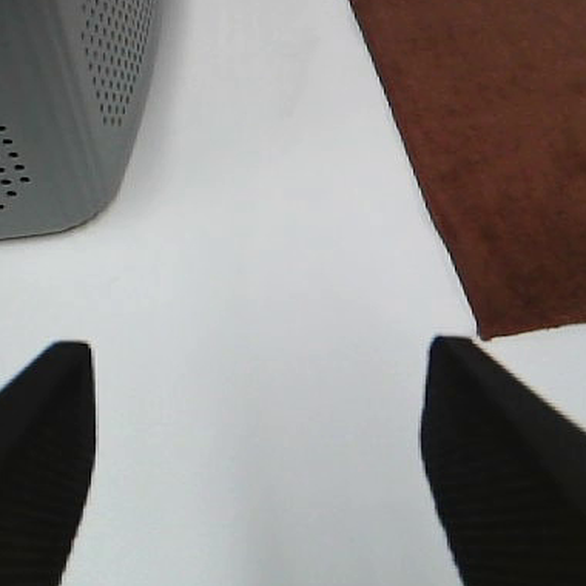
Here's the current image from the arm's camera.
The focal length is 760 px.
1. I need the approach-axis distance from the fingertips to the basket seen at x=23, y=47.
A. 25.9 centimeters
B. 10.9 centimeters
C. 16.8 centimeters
A
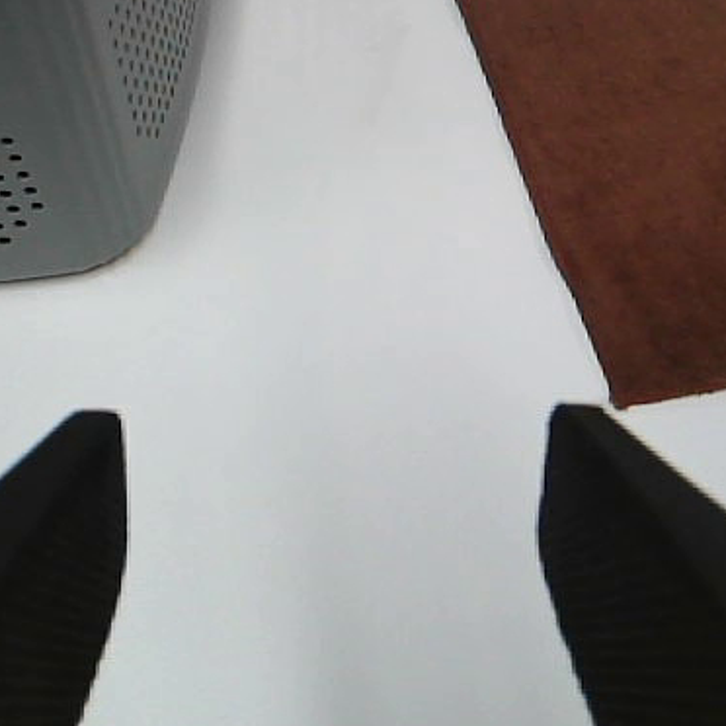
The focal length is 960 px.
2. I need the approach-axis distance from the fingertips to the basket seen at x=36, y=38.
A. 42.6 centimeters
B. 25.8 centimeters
B
